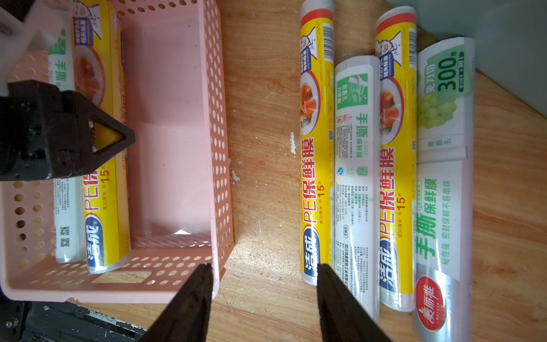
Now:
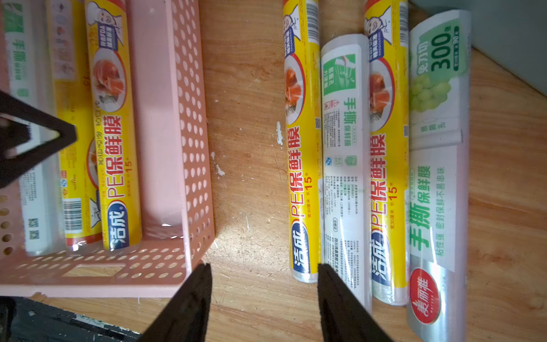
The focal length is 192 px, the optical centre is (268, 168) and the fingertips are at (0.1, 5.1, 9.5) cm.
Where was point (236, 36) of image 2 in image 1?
[255, 51]
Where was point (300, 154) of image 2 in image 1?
[313, 163]
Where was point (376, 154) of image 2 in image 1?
[385, 166]
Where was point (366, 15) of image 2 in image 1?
[377, 38]
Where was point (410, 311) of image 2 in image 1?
[415, 318]
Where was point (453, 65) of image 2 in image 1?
[459, 86]
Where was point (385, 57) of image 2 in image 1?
[395, 77]
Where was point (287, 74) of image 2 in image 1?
[303, 89]
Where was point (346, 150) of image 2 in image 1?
[358, 161]
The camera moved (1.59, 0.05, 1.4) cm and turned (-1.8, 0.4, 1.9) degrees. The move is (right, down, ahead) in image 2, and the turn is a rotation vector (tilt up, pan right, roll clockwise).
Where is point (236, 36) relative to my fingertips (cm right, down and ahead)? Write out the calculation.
Match in image 1: (255, 51)
Lens distortion: small
With the camera's turn undone = (255, 51) rotated by (1.8, -0.4, -1.9) degrees = (249, 43)
Parallax in x = 249 - 236 = 13 px
Pixels from centre = 249 - 268 = -19 px
Depth = (focal length * move right - pixels from centre * move ahead) / parallax = (192 * 1.59 - (-19) * 1.4) / 13 = (305.28 - (-26.6)) / 13 = 331.88 / 13 = 25.5 cm
Right of the camera: about -4.2 cm
Down from the camera: about -16.3 cm
From the fingertips = (right, down, depth) - fingertips = (-4.2, -16.3, 25.5) - (0.1, 5.1, 9.5) = (-4.3, -21.4, 16.0) cm
Between the fingers? no
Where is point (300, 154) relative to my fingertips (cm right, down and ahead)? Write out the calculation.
Match in image 1: (313, 163)
Lens distortion: small, but non-square pixels can throw off triangulation
Depth: about 20.3 cm
Right of the camera: about 3.4 cm
Down from the camera: about -1.3 cm
From the fingertips = (right, down, depth) - fingertips = (3.4, -1.3, 20.3) - (0.1, 5.1, 9.5) = (3.3, -6.4, 10.8) cm
Between the fingers? no
